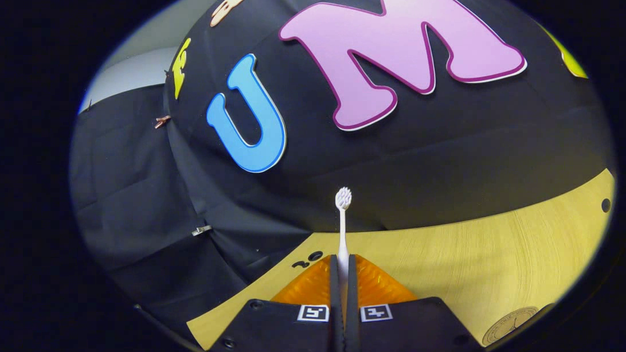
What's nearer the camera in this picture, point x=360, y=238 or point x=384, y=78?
point x=384, y=78
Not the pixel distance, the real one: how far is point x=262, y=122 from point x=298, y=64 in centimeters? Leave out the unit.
17.7
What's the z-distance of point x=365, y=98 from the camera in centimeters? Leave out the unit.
26.9
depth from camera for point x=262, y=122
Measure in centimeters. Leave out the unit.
41.5
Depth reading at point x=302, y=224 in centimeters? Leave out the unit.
64.1
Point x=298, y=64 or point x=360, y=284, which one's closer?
point x=360, y=284
